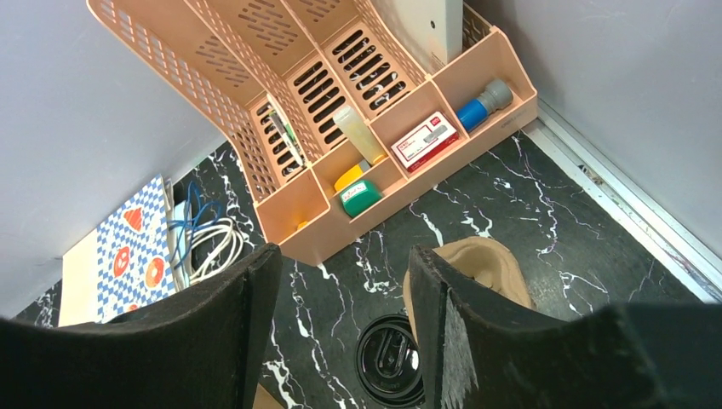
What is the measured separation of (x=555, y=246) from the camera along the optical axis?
36.3 centimetres

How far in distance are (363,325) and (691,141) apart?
13.22 inches

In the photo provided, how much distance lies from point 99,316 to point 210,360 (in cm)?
65.4

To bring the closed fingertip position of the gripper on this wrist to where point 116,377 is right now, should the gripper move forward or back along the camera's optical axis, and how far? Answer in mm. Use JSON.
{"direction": "back", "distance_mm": 98}

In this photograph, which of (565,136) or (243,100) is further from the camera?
(243,100)

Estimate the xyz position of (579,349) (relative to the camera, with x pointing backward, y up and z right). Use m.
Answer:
(-0.042, -0.016, 0.025)

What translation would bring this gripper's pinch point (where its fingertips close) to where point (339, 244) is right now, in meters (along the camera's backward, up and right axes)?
(-0.303, -0.026, -0.020)

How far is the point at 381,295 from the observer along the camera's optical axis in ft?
1.385

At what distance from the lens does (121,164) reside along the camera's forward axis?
0.604m

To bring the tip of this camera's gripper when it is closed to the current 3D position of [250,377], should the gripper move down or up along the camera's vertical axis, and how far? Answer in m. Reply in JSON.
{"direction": "down", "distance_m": 0.033}

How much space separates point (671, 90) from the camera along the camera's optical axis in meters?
0.249

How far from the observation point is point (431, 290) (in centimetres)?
10.6

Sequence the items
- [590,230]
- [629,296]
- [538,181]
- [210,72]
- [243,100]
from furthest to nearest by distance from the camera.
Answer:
1. [243,100]
2. [210,72]
3. [538,181]
4. [590,230]
5. [629,296]

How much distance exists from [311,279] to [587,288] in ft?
0.995

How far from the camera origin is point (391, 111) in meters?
0.398

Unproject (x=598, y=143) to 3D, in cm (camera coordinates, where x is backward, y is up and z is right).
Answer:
(-38.4, 6.8, 24.8)

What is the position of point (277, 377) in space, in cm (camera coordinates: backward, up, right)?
(-44.2, -20.4, -10.2)

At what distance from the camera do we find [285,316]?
46.6 cm

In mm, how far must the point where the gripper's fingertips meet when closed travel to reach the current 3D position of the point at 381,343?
255

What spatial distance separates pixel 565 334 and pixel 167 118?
652 mm

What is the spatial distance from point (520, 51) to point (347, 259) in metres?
0.311

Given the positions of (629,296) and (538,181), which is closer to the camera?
(629,296)

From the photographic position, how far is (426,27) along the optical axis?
0.391 m

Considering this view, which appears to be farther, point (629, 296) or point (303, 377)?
point (303, 377)

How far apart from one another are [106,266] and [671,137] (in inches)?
30.32

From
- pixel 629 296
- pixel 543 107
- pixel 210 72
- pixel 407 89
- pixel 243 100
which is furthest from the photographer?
pixel 243 100

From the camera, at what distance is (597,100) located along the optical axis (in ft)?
1.099
